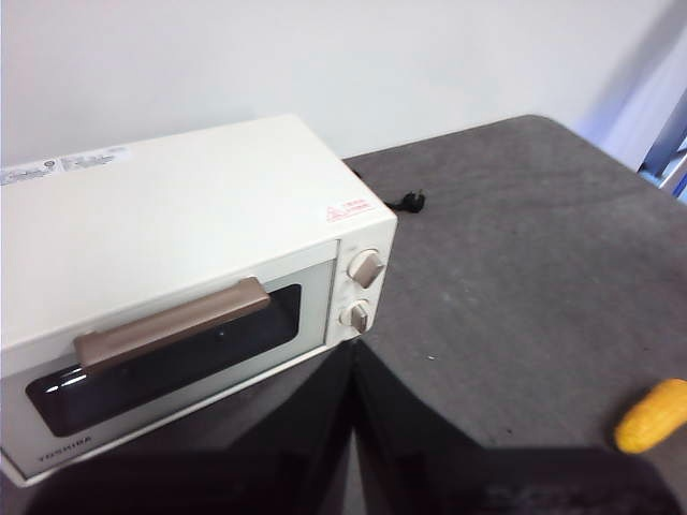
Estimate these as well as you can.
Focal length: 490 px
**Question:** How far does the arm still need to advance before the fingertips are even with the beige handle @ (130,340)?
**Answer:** 18.1 centimeters

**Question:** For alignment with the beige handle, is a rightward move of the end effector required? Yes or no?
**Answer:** No

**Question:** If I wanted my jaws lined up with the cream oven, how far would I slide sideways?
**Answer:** Left: 13.1 centimeters

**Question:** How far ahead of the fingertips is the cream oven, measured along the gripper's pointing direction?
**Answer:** 23.1 centimeters

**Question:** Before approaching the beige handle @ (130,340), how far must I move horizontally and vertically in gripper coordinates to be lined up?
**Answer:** Left: 15.2 centimeters / down: 9.9 centimeters

